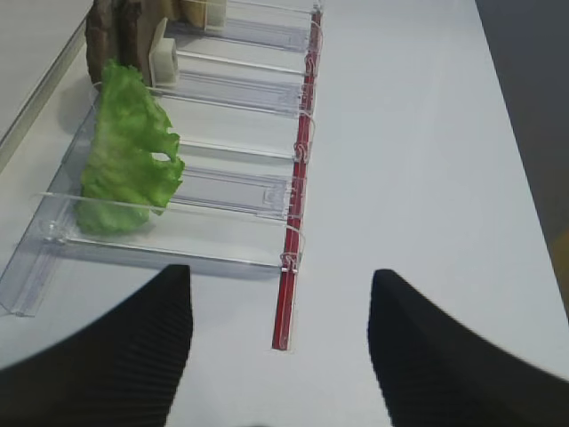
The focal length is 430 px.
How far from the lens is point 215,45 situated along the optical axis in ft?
1.476

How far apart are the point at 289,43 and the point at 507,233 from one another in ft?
0.938

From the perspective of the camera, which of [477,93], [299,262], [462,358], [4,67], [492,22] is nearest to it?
[462,358]

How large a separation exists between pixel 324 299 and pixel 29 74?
0.329m

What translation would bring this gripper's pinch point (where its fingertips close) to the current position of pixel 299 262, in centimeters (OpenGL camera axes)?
(0.9, -2.0, -19.0)

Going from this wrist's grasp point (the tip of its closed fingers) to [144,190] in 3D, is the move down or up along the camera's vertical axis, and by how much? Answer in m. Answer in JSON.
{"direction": "up", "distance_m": 0.031}

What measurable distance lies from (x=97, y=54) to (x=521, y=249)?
34.8 cm

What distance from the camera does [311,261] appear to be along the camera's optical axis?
0.315m

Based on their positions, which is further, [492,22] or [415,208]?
[492,22]

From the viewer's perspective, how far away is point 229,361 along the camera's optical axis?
26.8 centimetres

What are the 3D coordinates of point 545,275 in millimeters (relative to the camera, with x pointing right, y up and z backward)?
(194, -56, -329)

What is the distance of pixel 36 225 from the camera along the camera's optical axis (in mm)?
311

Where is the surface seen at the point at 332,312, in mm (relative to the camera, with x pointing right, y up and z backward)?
(30, -76, -293)

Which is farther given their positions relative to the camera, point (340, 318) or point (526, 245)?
point (526, 245)

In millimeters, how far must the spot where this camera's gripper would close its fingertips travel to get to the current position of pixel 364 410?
176

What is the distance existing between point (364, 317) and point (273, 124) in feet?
0.619

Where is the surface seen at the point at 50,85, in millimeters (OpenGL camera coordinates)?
(-211, 102, -390)

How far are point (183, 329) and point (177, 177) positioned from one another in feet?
0.604

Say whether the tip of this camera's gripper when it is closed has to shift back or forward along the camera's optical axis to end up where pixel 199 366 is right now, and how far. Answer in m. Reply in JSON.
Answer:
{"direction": "forward", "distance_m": 0.143}

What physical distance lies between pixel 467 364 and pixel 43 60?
0.449m

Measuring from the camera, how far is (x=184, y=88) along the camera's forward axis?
1.338 feet

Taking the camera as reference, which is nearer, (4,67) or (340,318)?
(340,318)

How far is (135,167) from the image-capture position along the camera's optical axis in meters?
0.284

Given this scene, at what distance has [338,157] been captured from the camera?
0.376 meters

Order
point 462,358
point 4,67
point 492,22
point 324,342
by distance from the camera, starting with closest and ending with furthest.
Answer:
point 462,358
point 324,342
point 4,67
point 492,22

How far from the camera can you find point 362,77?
0.444 metres

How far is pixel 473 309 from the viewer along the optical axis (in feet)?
1.002
